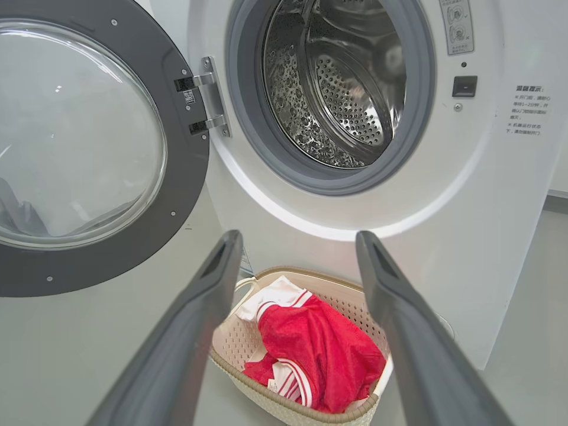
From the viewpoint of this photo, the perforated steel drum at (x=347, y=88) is 728 millimeters away.
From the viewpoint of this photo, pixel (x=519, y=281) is 645 millimeters away.
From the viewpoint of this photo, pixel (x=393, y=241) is 432 millimeters away.
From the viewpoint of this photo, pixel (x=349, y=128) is 775 millimeters away.
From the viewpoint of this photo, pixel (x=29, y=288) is 407 millimeters away.
